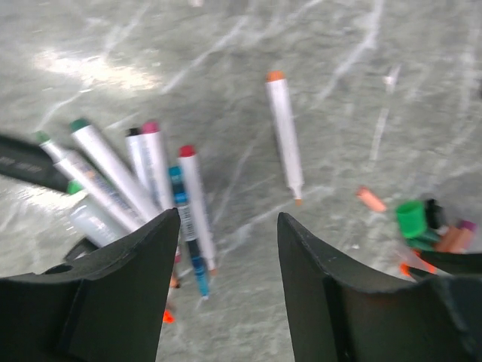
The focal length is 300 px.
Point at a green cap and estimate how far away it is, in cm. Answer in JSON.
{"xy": [410, 213], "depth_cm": 28.6}
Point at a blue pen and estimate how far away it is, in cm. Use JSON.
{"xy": [181, 201], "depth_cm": 22.7}
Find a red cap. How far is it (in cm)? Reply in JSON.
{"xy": [186, 151], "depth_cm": 21.9}
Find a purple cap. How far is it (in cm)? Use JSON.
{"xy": [465, 224], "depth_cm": 32.3}
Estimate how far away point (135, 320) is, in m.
0.090
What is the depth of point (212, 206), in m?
0.243
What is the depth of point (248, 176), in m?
0.246
